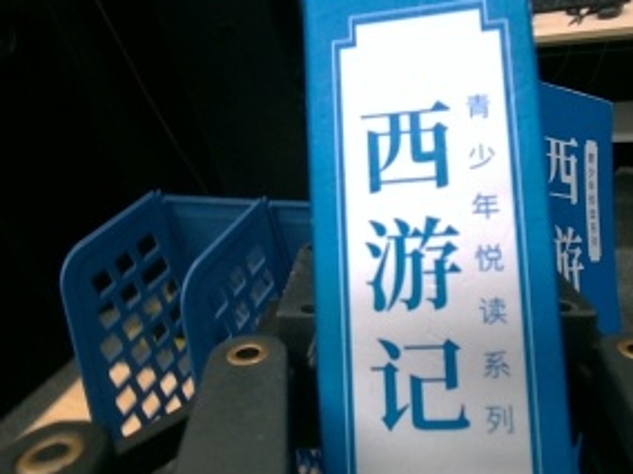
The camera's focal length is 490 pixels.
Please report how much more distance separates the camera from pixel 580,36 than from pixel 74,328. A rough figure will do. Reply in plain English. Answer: Taking pixel 74,328 as the reference, pixel 580,36 is farther away by 89 centimeters.
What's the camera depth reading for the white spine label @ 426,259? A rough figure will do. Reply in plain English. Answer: Along the camera's viewing axis, the white spine label @ 426,259 is 7 centimeters out.
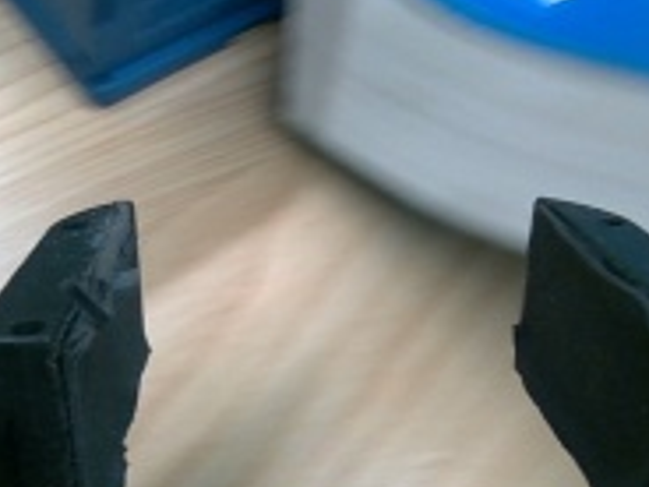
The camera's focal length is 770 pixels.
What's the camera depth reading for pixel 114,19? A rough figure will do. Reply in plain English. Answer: Along the camera's viewing axis, pixel 114,19 is 15 centimeters out.
